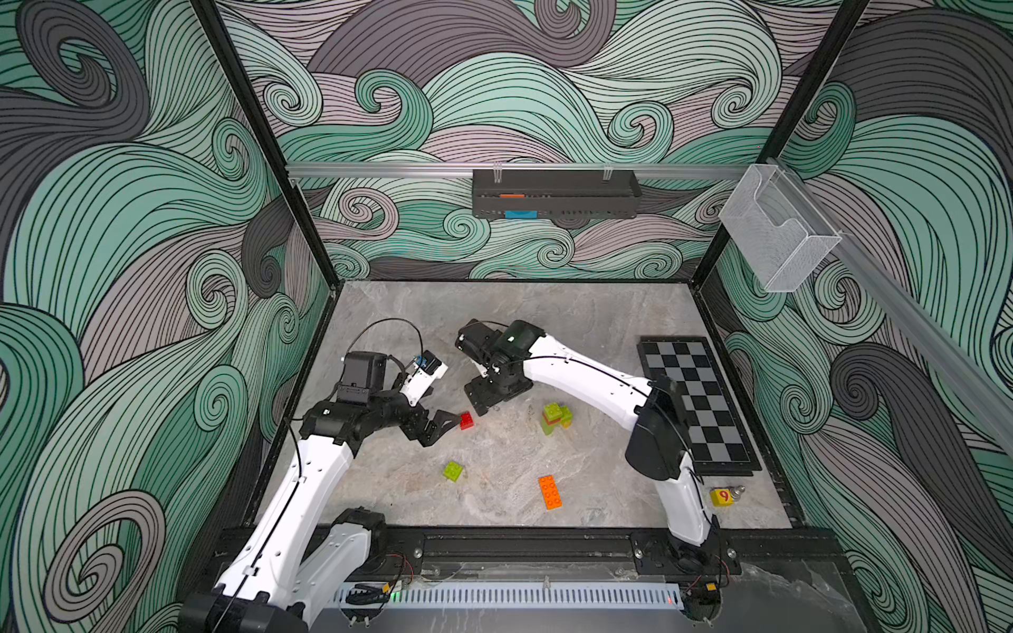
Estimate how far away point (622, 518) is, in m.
0.794
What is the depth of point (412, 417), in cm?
66.8
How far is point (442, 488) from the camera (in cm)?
83.2
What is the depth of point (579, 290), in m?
1.218
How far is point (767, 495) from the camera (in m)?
0.825
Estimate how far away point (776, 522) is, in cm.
78.8
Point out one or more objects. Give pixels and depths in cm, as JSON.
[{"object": "orange flat lego plate", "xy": [548, 486], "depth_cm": 82.9}, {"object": "black base rail", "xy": [403, 548], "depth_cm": 75.5}]
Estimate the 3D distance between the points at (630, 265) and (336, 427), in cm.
101.2
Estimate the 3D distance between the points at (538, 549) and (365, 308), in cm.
79.8
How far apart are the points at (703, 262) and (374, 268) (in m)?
1.049
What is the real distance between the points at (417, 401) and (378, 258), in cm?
67.8
